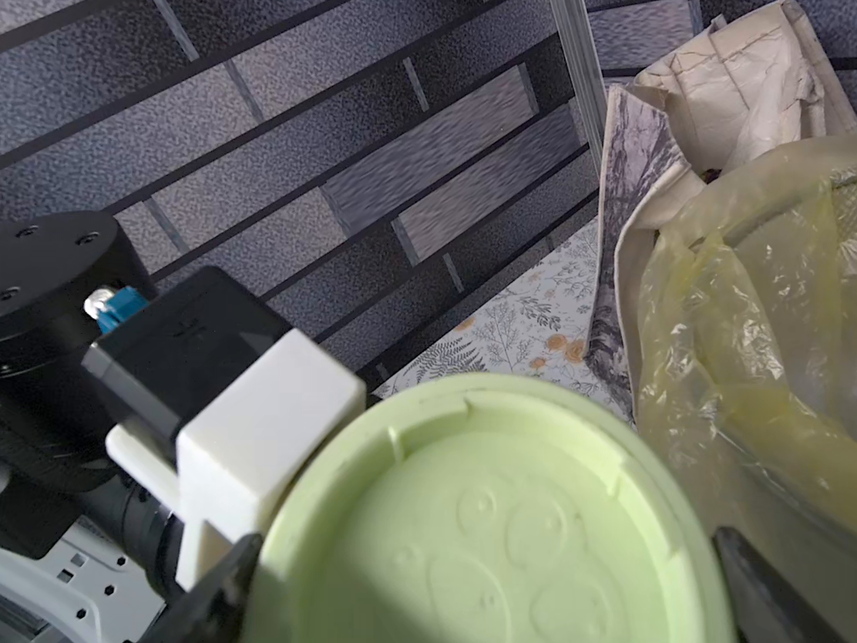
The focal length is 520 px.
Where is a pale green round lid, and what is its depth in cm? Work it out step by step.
Location: (487, 574)
Endpoints: (263, 549), (711, 549)
Size in the image = 711 - 263 = 448 px
Actual size ≈ 6.3 cm
Depth = focal length * actual size / size in the image = 520 * 6.3 / 448 = 7.3 cm
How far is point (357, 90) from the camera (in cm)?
68.6
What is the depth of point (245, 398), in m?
0.098
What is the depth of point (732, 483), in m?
0.180
